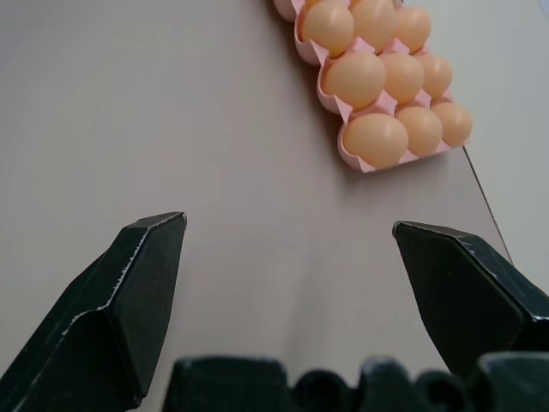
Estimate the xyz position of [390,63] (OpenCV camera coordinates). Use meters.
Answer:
(0.091, -0.108, 0.254)

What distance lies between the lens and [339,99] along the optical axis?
0.782 ft

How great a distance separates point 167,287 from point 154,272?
0.038 feet

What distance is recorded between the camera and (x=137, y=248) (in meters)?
0.07

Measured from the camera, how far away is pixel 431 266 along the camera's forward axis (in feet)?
0.27

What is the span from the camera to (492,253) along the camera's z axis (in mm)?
68

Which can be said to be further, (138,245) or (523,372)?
(138,245)

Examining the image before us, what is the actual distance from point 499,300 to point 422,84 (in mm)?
237

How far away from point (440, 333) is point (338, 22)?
8.78 inches

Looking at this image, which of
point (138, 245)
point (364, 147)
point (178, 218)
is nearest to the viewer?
point (138, 245)

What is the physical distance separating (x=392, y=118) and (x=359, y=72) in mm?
39

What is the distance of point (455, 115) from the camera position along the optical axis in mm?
268

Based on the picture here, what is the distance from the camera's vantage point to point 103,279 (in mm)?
62

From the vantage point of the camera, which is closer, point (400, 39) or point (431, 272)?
point (431, 272)

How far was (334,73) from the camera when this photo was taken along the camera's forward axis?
9.45 inches

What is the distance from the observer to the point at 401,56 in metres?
0.26

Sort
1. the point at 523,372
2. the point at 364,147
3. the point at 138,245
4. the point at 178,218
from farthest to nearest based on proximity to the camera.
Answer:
the point at 364,147, the point at 178,218, the point at 138,245, the point at 523,372

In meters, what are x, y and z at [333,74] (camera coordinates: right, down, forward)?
(0.045, -0.094, 0.240)

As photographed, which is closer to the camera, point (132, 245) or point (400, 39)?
point (132, 245)

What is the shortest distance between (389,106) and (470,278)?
207mm

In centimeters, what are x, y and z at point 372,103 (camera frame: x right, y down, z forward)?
(7.5, -7.5, 24.7)

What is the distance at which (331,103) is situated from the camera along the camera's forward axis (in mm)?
242
